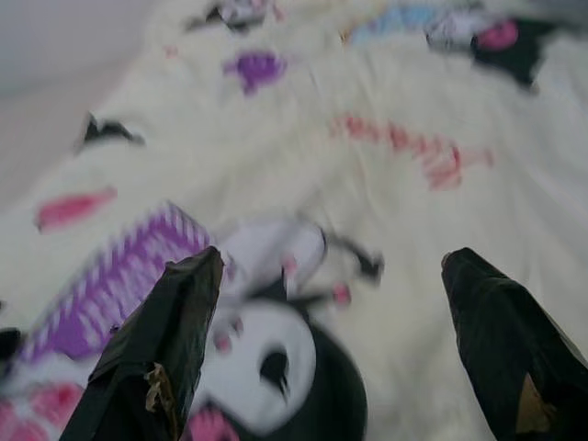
the spot at pixel (301,30) depth estimate	551 millimeters
point-to-point distance the spot at pixel (227,203)–the spot at pixel (301,30)	376 millimeters
the spot at pixel (451,186) vs the spot at pixel (227,203) closest	The spot at pixel (451,186)
distance from camera to the spot at pixel (57,302)	264 millimeters
depth of the spot at pixel (259,222)	266 millimeters
foreground pick, the spot at pixel (568,41) vs the spot at pixel (398,244)	The spot at pixel (398,244)
estimated 3D distance, the spot at pixel (259,222) to the spot at pixel (451,186)	135 millimeters
